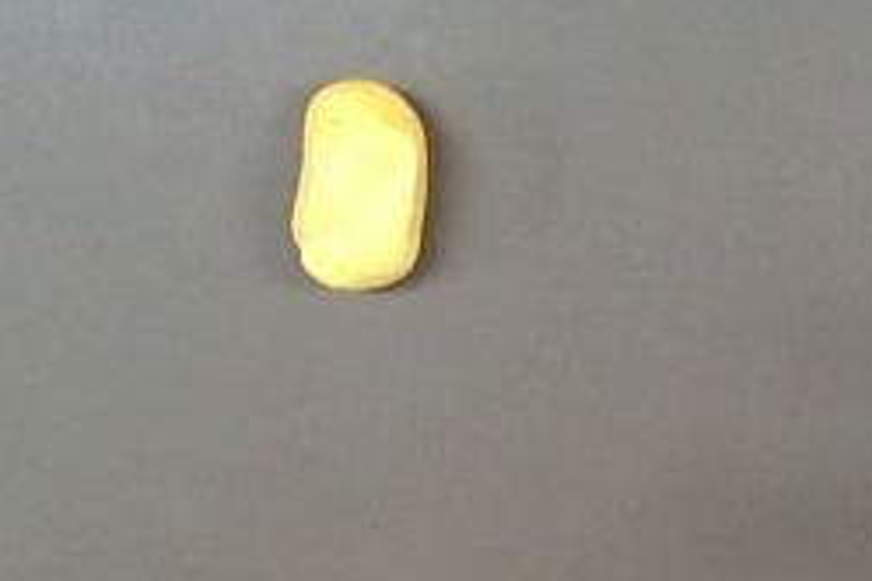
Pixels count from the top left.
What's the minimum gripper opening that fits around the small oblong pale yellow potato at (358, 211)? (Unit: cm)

Around 5.6 cm.

